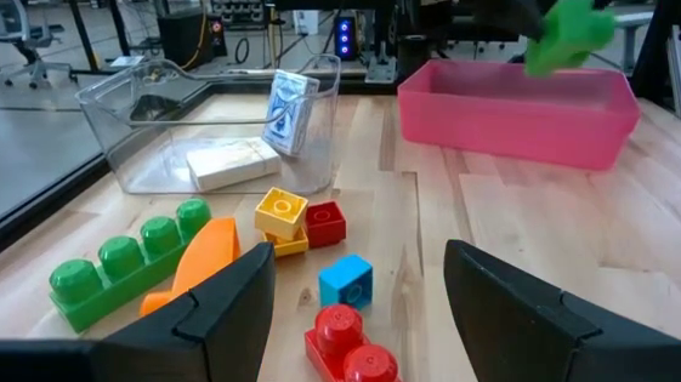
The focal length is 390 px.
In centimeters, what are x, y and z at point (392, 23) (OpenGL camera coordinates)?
(8.4, 27.2, -63.9)

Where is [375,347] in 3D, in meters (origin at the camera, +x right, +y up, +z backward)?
(0.017, -0.078, -0.196)

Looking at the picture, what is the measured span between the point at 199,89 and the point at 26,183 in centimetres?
210.5

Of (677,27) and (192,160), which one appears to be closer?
(192,160)

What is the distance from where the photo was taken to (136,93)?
0.47m

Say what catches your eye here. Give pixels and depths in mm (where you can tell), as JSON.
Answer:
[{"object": "yellow brick", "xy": [281, 214], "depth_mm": 297}, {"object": "small blue brick", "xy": [347, 278], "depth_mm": 249}, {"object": "clear plastic box", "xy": [197, 119]}, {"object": "red two-stud brick", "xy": [347, 348], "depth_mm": 209}, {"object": "long green four-stud brick", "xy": [123, 263], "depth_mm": 269}, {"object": "blue-white flat packet", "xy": [291, 117]}]

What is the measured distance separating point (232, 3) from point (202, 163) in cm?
540.7

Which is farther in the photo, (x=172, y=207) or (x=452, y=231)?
(x=172, y=207)

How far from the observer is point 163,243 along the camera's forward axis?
0.29 metres

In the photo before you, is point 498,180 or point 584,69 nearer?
point 498,180

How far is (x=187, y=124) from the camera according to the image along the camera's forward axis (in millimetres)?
357

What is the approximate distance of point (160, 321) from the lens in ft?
0.20

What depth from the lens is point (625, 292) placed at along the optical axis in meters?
0.28

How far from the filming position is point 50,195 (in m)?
0.38

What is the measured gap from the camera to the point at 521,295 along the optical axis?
0.242 feet

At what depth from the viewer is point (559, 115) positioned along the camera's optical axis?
41.6 centimetres

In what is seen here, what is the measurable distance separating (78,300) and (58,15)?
5101 millimetres

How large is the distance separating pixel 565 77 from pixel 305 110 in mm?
398
